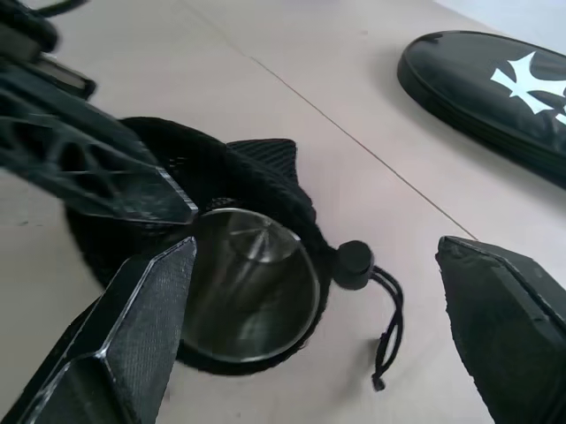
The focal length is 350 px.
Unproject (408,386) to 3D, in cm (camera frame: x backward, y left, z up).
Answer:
(-16.9, -6.2, -8.5)

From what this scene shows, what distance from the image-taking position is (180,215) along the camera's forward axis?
0.111 meters

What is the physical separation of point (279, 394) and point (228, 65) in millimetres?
297

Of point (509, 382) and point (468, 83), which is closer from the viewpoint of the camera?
point (509, 382)

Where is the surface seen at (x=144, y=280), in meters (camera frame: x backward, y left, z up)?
(-0.069, 0.027, -0.014)

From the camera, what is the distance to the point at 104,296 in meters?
0.066

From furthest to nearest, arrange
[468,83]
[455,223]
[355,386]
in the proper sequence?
[468,83]
[455,223]
[355,386]

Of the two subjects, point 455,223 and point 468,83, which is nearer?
point 455,223

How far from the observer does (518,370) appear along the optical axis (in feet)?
0.208

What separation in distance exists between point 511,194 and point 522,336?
24.8 cm

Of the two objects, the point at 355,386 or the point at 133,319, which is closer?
the point at 133,319

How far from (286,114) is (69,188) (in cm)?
22.9

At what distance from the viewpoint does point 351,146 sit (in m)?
0.284

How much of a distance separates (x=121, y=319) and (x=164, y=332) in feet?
0.060

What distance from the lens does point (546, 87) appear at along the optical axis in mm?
319

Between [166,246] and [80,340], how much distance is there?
31 mm

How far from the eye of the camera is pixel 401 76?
352 millimetres

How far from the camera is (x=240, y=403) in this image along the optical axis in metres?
0.156

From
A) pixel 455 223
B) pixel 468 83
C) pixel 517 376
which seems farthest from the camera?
pixel 468 83

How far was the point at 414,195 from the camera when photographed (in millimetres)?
256

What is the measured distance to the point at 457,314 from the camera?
86 mm

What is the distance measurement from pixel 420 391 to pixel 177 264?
0.473 ft

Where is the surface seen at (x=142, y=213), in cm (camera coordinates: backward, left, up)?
(-10.5, 4.1, -0.1)
